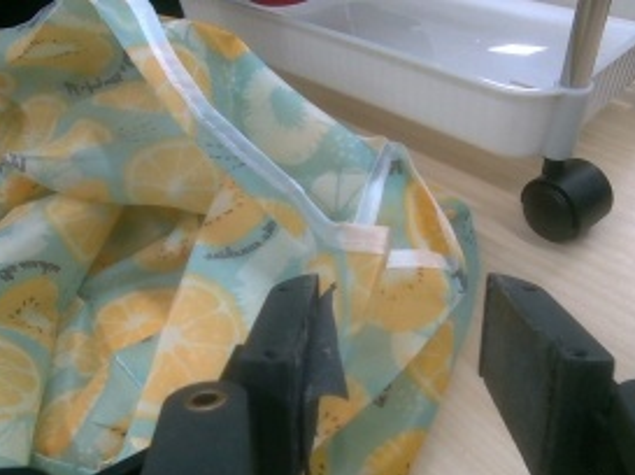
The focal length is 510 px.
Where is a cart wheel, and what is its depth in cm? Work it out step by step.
Location: (566, 199)
Edge pixels: (542, 174), (591, 224)
Size in the image = √((591 − 542)² + (224 − 174)²) = 70 px
True size ≈ 3.3 cm
Depth = focal length × true size / size in the image = 510 × 3.3 / 70 = 24.0 cm
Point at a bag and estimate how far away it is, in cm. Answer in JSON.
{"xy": [115, 180], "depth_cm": 22.9}
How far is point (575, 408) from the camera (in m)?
0.072
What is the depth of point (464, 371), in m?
0.209
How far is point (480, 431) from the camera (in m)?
0.191
